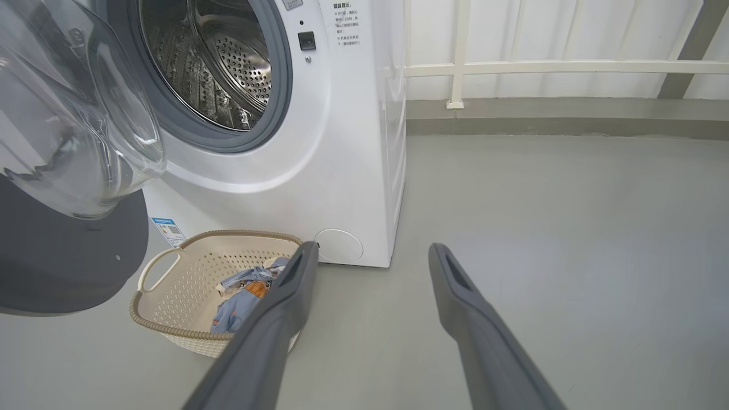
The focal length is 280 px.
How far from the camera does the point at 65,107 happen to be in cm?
26.3

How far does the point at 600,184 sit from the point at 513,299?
1.698 feet

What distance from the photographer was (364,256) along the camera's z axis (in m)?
0.580

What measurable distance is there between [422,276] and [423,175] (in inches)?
16.00

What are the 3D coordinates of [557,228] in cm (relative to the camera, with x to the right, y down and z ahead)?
(45.7, 6.1, 65.5)

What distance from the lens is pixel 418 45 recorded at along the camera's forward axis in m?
1.024

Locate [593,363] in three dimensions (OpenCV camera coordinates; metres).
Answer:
(0.353, 0.247, 0.415)

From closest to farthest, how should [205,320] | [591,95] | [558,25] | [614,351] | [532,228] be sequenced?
[614,351], [205,320], [532,228], [558,25], [591,95]

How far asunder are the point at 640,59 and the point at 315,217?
123.5cm

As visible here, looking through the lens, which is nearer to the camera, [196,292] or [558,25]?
[196,292]

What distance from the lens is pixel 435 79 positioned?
43.09 inches

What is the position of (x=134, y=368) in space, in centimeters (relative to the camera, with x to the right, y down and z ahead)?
(-42.0, 30.6, 49.6)

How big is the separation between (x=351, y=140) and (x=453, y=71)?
78.6 centimetres

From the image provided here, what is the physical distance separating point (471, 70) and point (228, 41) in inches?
31.65

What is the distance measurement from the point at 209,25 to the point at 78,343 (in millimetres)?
714

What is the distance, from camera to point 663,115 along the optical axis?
0.909 meters

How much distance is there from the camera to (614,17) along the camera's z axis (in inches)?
34.09

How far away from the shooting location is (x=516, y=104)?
3.600 feet

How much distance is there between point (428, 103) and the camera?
114.7 centimetres

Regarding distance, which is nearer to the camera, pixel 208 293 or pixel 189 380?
pixel 189 380

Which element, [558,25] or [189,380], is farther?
[558,25]

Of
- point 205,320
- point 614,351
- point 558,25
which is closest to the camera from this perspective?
point 614,351

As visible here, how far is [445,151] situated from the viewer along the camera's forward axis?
1024 mm
